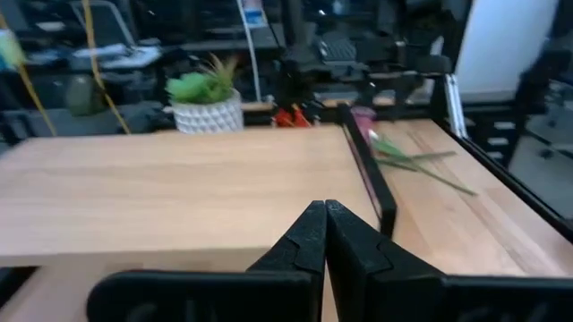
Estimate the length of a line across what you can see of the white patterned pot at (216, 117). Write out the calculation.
True size ~ 13.0 cm
Opposite edges: (175, 123), (241, 109)
Apparent size = sqrt((241 - 175)**2 + (123 - 109)**2) = 67 px
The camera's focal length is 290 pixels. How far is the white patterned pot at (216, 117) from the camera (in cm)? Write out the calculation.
Depth = focal length * true size / apparent size = 290 * 13.0 / 67 = 56.3 cm
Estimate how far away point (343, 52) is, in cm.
109.1
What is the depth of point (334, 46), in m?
1.16
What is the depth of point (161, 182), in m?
0.28
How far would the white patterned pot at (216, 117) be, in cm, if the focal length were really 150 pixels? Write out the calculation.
Depth = focal length * true size / apparent size = 150 * 13.0 / 67 = 29.1 cm
